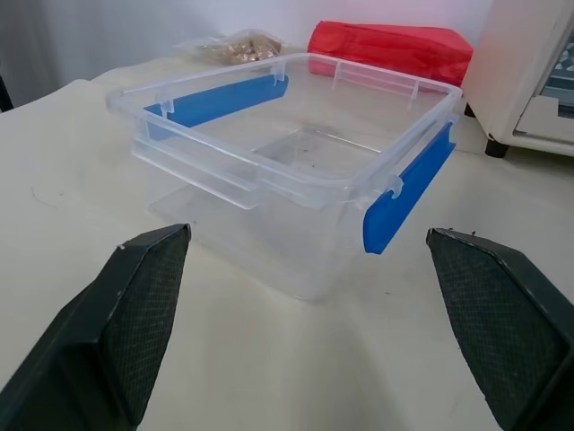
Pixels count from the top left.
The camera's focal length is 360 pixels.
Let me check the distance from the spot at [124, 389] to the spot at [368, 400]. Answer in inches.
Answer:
4.0 inches
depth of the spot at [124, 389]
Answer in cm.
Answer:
6.2 centimeters
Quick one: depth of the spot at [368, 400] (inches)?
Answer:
5.3 inches
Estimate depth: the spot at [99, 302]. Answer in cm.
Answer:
6.0 centimeters
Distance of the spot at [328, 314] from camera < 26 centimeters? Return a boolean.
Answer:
true
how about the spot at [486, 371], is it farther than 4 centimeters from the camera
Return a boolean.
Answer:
true
